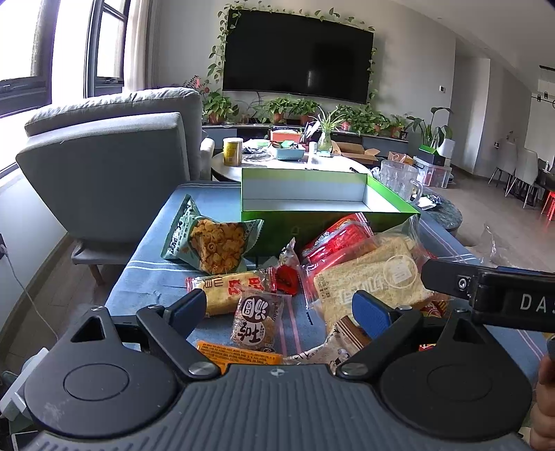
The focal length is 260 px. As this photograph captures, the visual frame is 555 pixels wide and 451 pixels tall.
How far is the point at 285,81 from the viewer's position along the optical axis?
232.5cm

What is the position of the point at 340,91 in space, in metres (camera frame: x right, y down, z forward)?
(0.684, -1.533, 2.465)

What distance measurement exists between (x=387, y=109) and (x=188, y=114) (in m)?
2.807

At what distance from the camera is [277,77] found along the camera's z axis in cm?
229.2

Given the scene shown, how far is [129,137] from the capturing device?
1.680 ft

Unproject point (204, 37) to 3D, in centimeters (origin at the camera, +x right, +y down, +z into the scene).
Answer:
(-71.3, -190.9, 194.0)

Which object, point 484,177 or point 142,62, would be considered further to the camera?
point 484,177

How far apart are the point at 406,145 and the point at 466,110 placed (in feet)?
5.975

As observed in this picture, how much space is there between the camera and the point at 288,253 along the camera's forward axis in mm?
300

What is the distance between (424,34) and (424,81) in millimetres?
682

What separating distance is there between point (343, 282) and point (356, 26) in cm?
307.1

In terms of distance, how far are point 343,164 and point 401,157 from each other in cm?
171.6

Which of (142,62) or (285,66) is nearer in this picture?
(142,62)

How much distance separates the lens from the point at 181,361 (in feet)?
0.202

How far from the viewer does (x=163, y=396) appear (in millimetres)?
47

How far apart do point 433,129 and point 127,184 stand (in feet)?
11.123

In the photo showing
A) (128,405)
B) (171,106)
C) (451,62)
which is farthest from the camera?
(451,62)

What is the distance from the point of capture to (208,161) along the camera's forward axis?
0.953m

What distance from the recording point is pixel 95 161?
537 millimetres

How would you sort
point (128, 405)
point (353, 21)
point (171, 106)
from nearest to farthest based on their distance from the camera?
1. point (128, 405)
2. point (171, 106)
3. point (353, 21)

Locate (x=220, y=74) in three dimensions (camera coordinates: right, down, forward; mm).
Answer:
(-564, -1569, 2175)

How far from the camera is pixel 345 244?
29.4 centimetres

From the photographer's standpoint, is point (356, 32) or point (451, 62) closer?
point (356, 32)
